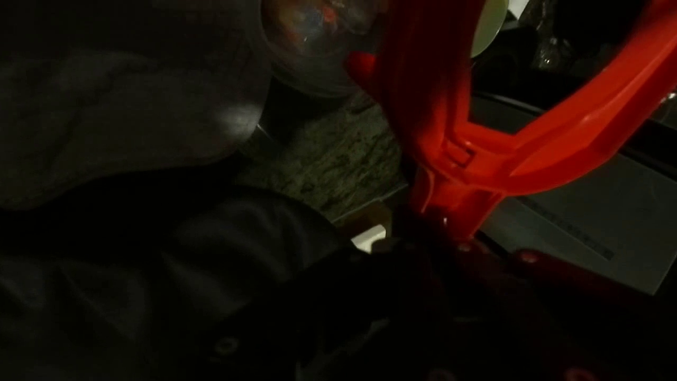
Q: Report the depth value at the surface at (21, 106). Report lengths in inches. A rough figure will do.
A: Roughly 11 in.
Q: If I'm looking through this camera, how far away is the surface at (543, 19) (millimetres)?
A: It's roughly 592 mm from the lens.
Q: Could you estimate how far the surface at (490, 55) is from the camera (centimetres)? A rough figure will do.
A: I'd estimate 52 cm.
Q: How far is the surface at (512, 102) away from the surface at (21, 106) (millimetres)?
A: Best guess: 436 mm.
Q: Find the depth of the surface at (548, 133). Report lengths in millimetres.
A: About 134 mm.
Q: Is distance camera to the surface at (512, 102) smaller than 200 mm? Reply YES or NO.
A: NO
